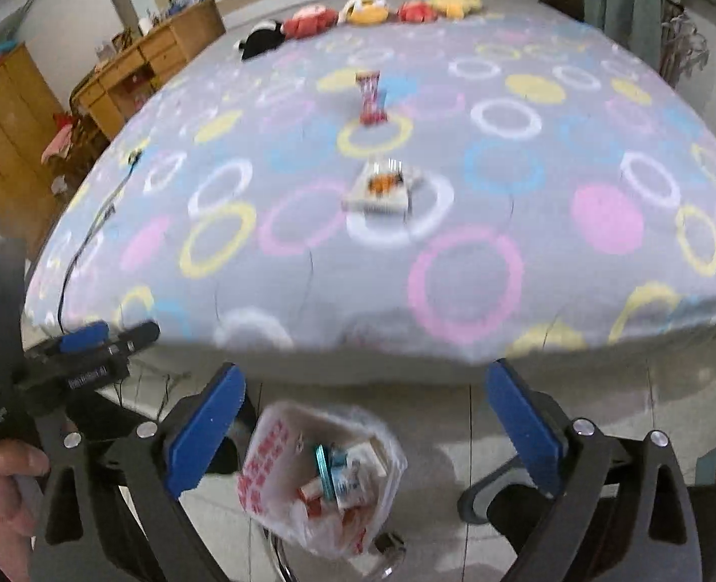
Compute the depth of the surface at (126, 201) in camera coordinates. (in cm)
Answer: 48.2 cm
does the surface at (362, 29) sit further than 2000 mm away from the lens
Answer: No
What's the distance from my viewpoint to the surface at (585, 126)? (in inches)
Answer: 12.2 in
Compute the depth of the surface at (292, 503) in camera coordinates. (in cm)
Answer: 45.6 cm
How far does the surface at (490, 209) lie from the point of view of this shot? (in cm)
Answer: 27.5 cm
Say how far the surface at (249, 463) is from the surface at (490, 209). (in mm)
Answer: 490 mm
